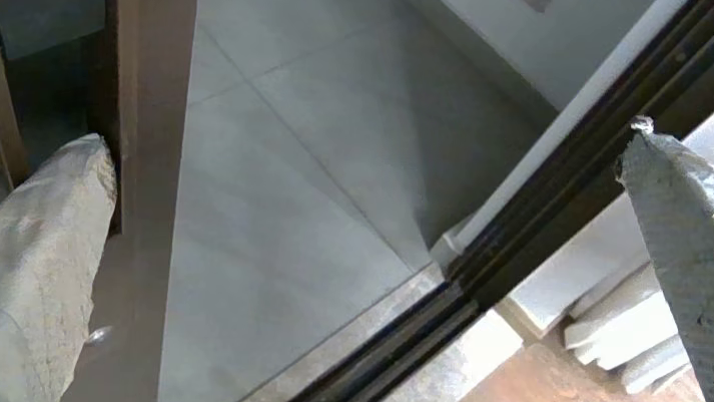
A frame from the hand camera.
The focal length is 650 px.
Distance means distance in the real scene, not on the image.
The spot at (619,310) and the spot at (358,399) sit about 0.48 meters from each other.
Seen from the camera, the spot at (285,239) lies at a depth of 1.32 meters.
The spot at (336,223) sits 1.37 meters from the camera.
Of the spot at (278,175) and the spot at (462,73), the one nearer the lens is the spot at (278,175).
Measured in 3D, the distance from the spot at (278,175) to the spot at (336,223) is 0.16 meters.
